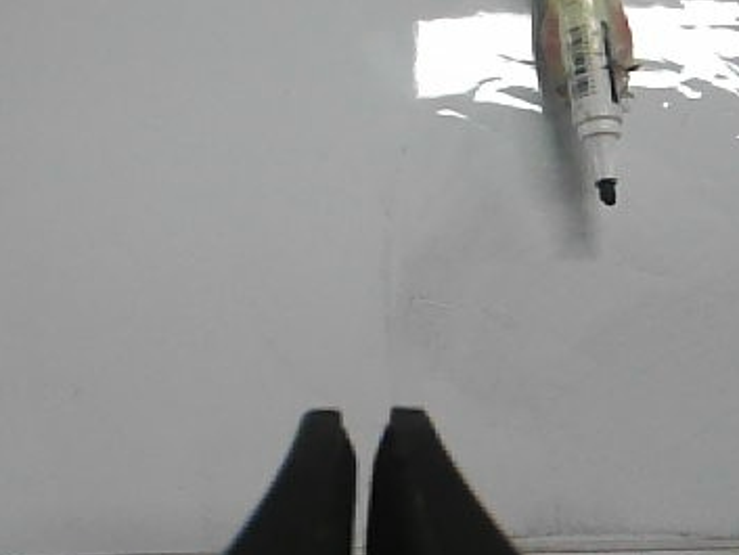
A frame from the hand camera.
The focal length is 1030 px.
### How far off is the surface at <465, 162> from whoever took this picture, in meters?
0.327

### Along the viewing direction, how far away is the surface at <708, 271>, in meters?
0.318

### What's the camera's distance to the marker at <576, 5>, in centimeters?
31.6

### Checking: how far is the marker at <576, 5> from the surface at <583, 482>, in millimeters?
143

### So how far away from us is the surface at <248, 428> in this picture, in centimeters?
30.2

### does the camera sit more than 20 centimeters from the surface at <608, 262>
Yes

